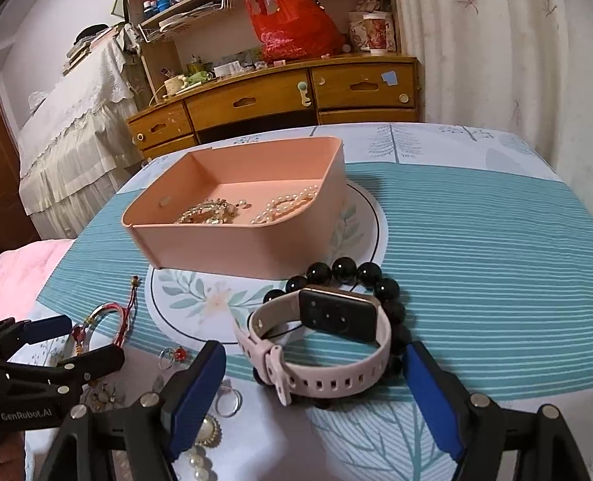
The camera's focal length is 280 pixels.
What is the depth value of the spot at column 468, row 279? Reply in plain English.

The depth at the spot at column 468, row 279 is 5.6 in.

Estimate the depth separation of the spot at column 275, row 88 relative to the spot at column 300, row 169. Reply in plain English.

Relative to the spot at column 300, row 169, the spot at column 275, row 88 is further back by 22.5 in.

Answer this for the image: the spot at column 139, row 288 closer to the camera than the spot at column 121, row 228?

yes

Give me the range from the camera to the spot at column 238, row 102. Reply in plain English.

In this image, the depth of the spot at column 238, row 102 is roughly 34.8 in.

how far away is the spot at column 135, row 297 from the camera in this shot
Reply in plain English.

From the viewpoint of this photo, the spot at column 135, row 297 is 7.7 in away.

